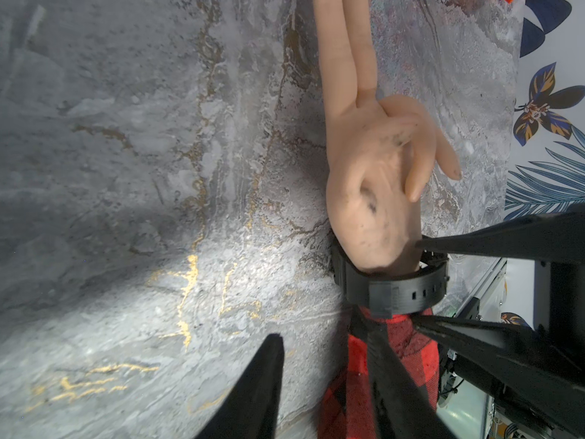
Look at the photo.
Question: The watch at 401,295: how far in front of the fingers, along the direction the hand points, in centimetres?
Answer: 4.3 centimetres

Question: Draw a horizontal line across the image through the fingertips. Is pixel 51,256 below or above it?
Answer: above

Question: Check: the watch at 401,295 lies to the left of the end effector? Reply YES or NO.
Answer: NO

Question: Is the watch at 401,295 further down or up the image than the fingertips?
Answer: up

